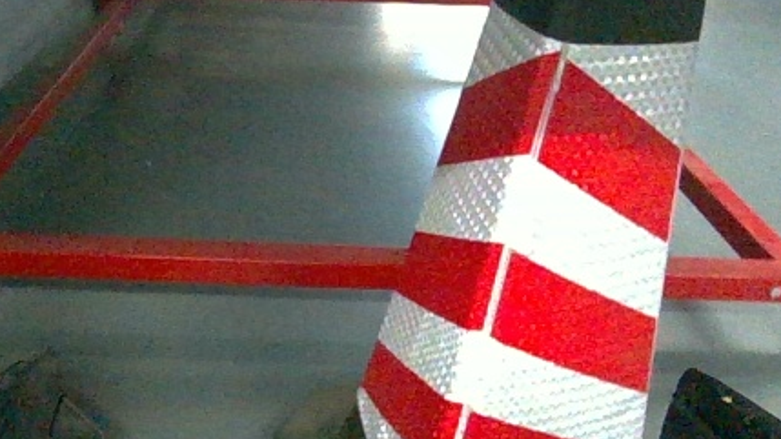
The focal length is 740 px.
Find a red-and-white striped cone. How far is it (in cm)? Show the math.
Pixel: (505, 394)
Edge pixels: (445, 149), (676, 182)
Size in the image = √((676 − 445)² + (182 − 149)²) = 233 px
Real size ≈ 16.0 cm
Distance = focal length × real size / size in the image = 740 × 16.0 / 233 = 50.8 cm
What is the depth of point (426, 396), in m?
0.58
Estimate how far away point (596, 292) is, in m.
0.51
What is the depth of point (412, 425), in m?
0.61
